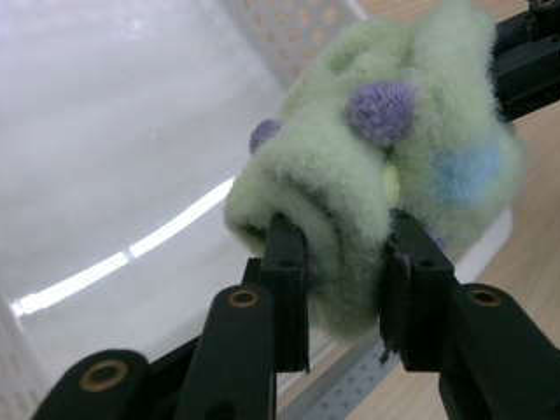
estimated depth of the surface at (529, 49) - 12.3 centimetres
the basket seen at (46, 132) z distance from camera - 20.5 centimetres
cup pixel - no cup in this image
camera proximity the surface at (182, 107) vs the surface at (347, 46) - the surface at (347, 46)
pixel of the plush toy - (377, 167)
